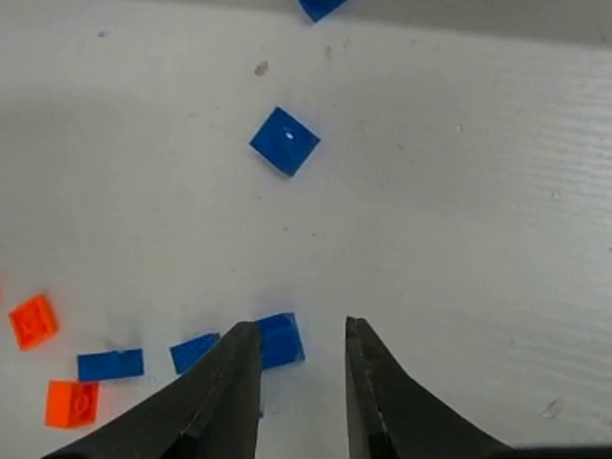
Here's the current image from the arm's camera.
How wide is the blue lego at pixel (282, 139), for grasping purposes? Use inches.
Approx. 0.7 in.
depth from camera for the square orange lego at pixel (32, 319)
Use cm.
Approx. 24.7 cm.
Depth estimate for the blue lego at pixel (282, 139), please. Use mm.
Approx. 216 mm.
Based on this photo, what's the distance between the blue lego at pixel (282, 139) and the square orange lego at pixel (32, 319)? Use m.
Approx. 0.118 m.
